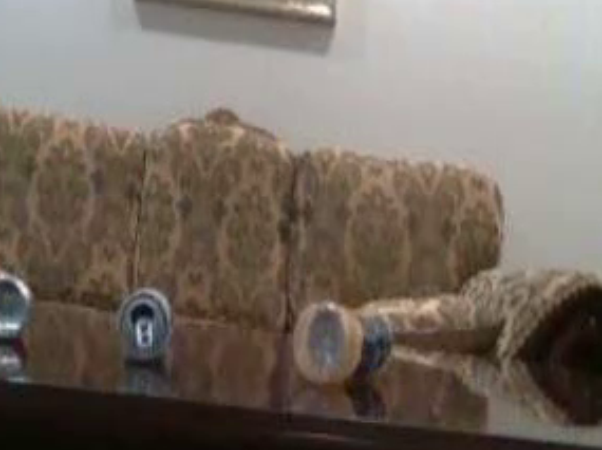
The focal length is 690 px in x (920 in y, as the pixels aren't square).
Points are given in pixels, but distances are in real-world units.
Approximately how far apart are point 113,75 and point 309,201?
896 mm

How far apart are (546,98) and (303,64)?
100.3 centimetres

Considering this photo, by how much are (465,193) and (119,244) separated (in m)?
1.25

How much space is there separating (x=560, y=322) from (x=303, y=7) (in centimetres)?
142.6

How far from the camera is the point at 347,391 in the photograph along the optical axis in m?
0.73

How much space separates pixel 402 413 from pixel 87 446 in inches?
11.54

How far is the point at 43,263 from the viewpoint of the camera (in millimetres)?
2293

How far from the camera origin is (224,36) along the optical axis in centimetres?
278.2

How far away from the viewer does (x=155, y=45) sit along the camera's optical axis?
108.06 inches

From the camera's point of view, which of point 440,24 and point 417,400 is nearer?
point 417,400

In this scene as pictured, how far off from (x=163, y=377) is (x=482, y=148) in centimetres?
241.5

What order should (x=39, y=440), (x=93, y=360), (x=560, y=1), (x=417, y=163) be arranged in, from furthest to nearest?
1. (x=560, y=1)
2. (x=417, y=163)
3. (x=93, y=360)
4. (x=39, y=440)

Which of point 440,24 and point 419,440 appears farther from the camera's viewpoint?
point 440,24

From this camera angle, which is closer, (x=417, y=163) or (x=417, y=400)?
(x=417, y=400)

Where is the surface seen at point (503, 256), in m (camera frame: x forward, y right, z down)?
(2.883, 0.823, 0.103)

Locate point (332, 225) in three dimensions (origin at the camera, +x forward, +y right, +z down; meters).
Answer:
(2.459, 0.106, 0.003)

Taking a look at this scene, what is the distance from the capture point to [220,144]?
250.0 cm

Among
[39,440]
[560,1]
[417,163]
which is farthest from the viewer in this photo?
[560,1]

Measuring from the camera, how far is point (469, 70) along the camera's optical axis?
2894 millimetres

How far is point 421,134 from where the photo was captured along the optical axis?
9.389ft

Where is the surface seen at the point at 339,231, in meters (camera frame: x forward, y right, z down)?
(2.453, 0.128, 0.020)

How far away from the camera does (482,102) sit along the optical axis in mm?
2896

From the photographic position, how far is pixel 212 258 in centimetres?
239.2
